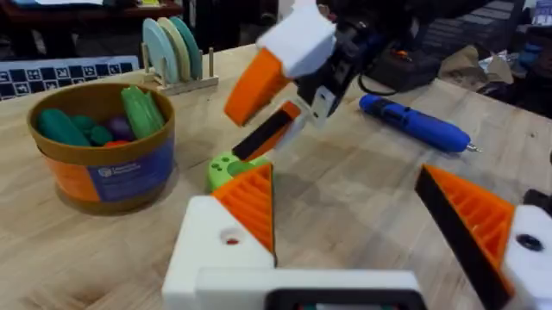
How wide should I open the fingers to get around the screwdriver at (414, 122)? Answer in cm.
About 4.4cm.
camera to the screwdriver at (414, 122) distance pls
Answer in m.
About 0.561m.
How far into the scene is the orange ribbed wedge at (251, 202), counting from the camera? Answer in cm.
About 13.2cm.
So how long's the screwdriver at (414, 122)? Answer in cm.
About 22.6cm.
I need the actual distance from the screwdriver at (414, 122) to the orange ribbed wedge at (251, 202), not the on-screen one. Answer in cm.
About 50.9cm.
